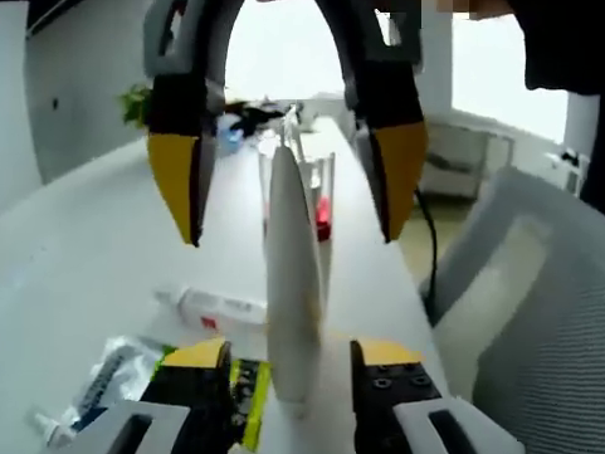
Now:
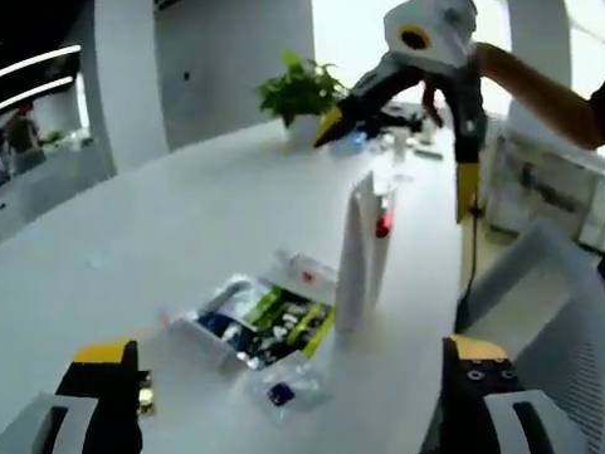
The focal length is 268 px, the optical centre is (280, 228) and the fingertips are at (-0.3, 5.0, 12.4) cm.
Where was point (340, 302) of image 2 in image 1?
[279, 346]
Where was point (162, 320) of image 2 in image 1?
[38, 432]
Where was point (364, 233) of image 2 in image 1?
[311, 224]
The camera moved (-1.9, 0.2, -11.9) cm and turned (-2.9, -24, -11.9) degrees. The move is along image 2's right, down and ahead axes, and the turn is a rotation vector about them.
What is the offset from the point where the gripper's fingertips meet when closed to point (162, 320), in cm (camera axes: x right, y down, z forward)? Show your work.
In image 1: (38, 432)
Lens distortion: too large to triangulate
Depth: about 31.6 cm
Right of the camera: about -15.6 cm
Down from the camera: about 12.2 cm
Offset = (right, down, depth) - fingertips = (-15.6, 12.2, 31.6) - (-0.3, 5.0, 12.4) = (-15.3, 7.2, 19.2) cm
Between the fingers? no
